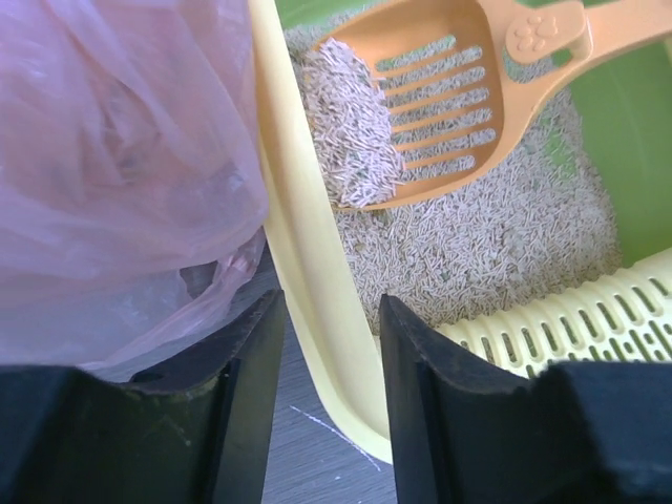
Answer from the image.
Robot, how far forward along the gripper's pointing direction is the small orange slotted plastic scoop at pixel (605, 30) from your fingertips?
8.4 cm.
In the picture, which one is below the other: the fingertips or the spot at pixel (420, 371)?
The spot at pixel (420, 371).
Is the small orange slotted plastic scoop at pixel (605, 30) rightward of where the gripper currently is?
Yes.
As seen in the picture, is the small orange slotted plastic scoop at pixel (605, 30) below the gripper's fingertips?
No.
